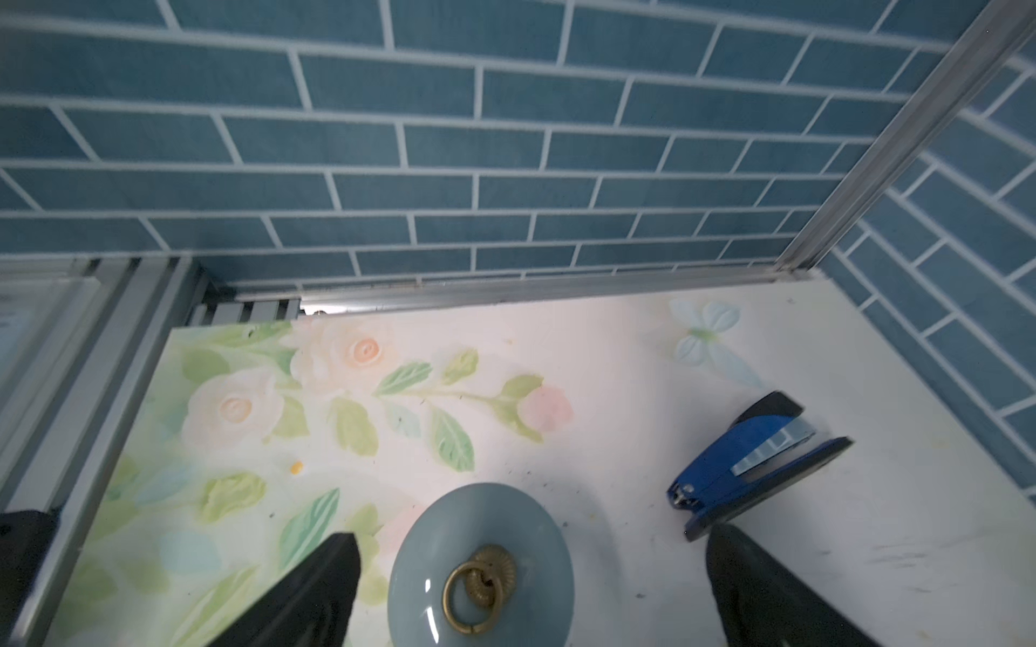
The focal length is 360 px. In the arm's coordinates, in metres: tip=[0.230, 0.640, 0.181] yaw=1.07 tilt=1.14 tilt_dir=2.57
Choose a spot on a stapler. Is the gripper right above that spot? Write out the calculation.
Stapler: pixel (771, 448)
Where the gripper would land: (480, 598)
Gap right in the image ≈ 0.219 m
Gap up in the image ≈ 0.093 m
Image right, in the arm's axes = (cos(yaw), sin(yaw)) = (cos(1.07), sin(1.07)) = (0.480, 0.877)
Image up, in the arm's axes = (-sin(yaw), cos(yaw)) = (-0.877, 0.480)
Move = gap right × image right + gap up × image up = 0.219 × (0.480, 0.877) + 0.093 × (-0.877, 0.480) = (0.024, 0.237) m
Target = tip + move = (0.230, 0.640) + (0.024, 0.237) = (0.254, 0.877) m
Distance to move = √(0.024² + 0.237²) = 0.238 m
Lined up (within 0.02 m)? 0.238 ≥ 0.02, so no
